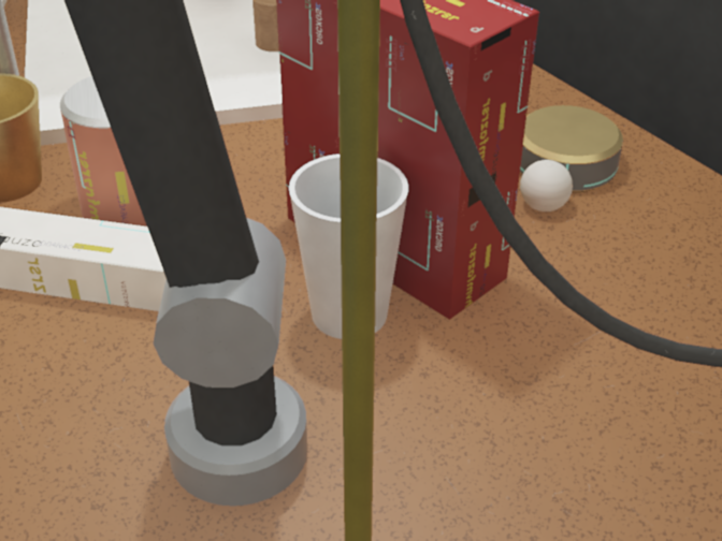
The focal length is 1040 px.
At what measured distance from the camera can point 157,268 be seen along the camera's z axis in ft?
2.290

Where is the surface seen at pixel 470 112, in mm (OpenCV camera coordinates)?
(64, -93, 614)

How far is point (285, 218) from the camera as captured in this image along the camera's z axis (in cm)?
80.7

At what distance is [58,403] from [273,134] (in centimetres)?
33.7

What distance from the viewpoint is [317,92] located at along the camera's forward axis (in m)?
0.705

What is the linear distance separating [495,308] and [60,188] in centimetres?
36.5

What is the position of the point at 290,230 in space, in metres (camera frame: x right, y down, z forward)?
(-0.054, -0.031, 0.795)

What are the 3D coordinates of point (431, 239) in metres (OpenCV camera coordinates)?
(0.047, -0.020, 0.689)

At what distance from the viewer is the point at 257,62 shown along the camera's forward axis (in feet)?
3.178

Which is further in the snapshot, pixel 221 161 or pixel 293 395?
pixel 293 395

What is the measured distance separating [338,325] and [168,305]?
201 millimetres

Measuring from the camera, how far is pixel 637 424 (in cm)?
64.3

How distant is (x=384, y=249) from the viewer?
0.652 metres

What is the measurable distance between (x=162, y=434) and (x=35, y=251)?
170 mm

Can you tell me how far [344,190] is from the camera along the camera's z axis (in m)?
0.340

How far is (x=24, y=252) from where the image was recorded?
2.340 ft

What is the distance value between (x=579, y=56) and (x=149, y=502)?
0.885 m

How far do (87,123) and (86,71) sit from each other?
0.267 m

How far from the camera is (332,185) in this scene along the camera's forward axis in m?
0.689
